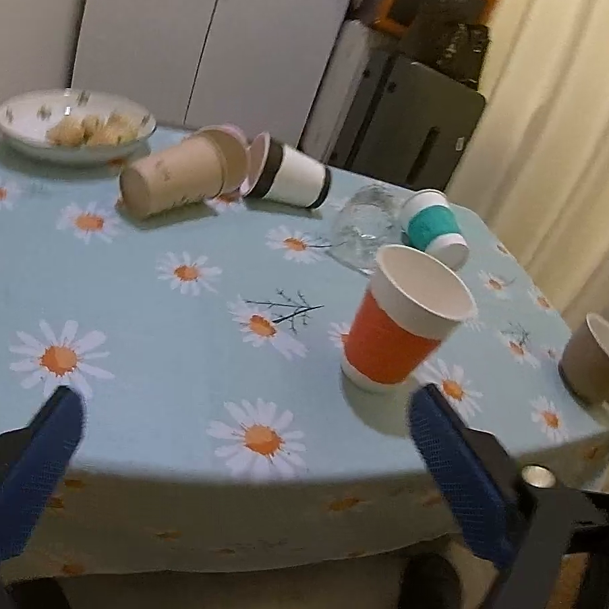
Cropping steadily from the right border, which object starts losing pixels first: the teal-banded cup at (428,221) or the brown cup at (177,175)?
The teal-banded cup.

Would the left arm have the shorter reach to the brown cup at (177,175), if arms stood at the photo's left and right edges?
Yes.

If every pixel's y were replaced by height minus y, which side would the teal-banded cup at (428,221) land on, left or right?
Right.

